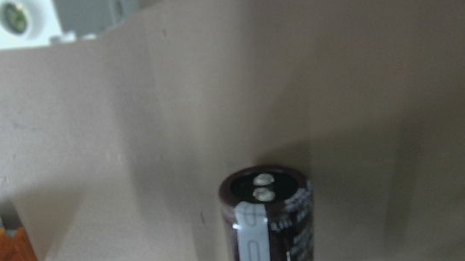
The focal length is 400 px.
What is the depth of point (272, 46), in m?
0.123
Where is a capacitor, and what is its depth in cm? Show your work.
Pixel: (265, 199)
Endpoints: (229, 248), (312, 248)
Size in the image = 312 − 229 = 83 px
Real size ≈ 2.8 cm
Depth = focal length × real size ÷ size in the image = 400 × 2.8 ÷ 83 = 13.5 cm
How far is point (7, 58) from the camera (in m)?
0.135
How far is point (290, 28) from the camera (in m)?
0.120
